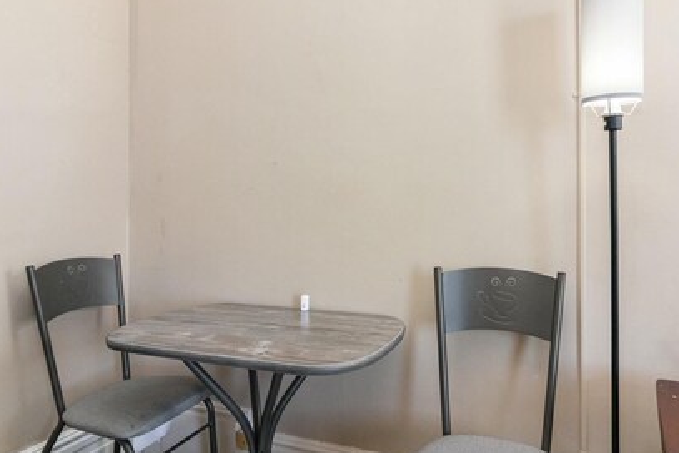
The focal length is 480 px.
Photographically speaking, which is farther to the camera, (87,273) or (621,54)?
(87,273)

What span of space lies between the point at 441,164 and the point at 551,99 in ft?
1.41

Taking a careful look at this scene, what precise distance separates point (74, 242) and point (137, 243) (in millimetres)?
277

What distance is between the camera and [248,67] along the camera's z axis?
2.04 meters

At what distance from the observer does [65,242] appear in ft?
6.85

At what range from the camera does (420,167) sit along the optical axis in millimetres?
1762

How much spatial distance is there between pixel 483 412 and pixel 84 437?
1683mm

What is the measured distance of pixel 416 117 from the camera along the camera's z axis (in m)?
1.76

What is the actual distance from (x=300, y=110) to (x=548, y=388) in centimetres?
135

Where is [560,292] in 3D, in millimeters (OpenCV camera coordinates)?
(703, 206, 1500)

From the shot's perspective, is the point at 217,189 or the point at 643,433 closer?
the point at 643,433

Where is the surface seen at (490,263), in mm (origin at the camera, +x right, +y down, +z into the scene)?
(538, 129, 1683)

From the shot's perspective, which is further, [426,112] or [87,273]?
[87,273]

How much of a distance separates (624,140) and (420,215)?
72 centimetres

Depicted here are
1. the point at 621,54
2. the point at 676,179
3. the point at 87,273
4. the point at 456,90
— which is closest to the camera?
the point at 621,54

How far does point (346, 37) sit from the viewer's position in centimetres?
185

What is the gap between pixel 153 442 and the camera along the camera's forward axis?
6.97ft

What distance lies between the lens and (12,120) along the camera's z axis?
1873 mm

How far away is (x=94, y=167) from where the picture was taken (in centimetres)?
219

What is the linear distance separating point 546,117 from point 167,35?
5.57 ft

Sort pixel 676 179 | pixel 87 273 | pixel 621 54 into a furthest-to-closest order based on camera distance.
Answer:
pixel 87 273
pixel 676 179
pixel 621 54

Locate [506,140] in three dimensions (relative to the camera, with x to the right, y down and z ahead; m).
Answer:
(0.59, -0.30, 1.63)

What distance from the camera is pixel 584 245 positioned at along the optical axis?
1.55 metres
